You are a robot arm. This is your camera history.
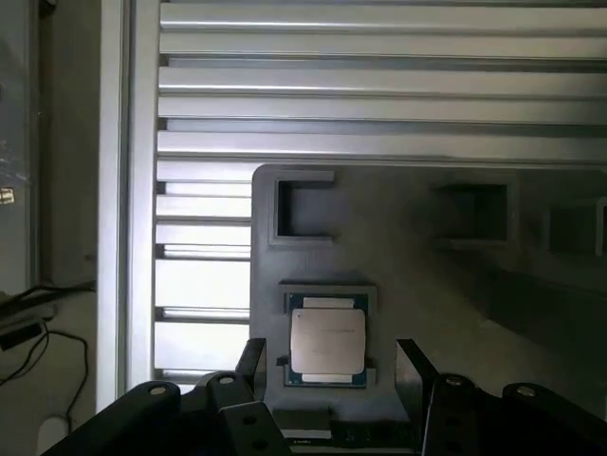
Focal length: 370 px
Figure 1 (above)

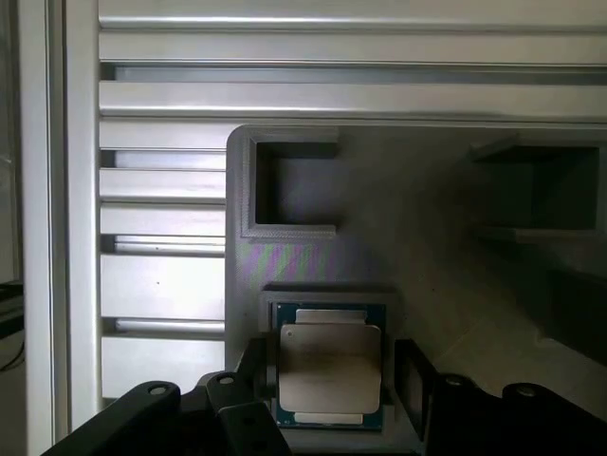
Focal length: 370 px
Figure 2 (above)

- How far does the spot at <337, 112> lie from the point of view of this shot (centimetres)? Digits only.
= 16.5
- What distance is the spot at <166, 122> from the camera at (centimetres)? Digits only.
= 16.8
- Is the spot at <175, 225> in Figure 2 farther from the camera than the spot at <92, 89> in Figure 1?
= No.
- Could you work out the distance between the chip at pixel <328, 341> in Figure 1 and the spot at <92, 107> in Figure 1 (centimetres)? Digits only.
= 110.4
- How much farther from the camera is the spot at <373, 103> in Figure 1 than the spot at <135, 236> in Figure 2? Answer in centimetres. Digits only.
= 5.2
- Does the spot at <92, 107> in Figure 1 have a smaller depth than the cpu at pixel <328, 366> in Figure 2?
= No.
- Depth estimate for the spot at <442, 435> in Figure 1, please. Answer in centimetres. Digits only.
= 7.7
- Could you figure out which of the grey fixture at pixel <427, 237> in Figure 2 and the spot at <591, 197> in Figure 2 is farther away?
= grey fixture at pixel <427, 237> in Figure 2
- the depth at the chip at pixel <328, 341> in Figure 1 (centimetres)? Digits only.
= 20.7
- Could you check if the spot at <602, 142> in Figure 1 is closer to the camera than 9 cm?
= No.
